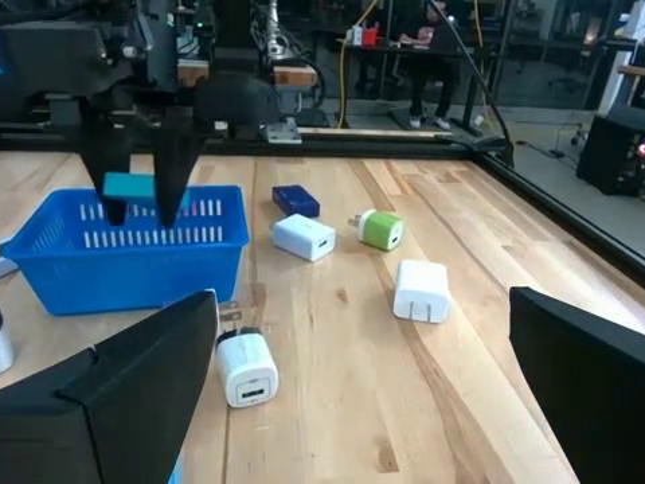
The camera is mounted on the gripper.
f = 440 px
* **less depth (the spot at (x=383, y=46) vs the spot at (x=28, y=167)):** The spot at (x=28, y=167)
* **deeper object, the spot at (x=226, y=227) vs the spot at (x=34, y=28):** The spot at (x=226, y=227)
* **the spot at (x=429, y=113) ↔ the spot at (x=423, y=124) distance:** 41 cm
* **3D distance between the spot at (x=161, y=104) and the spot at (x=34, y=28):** 8 cm
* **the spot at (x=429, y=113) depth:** 424 cm
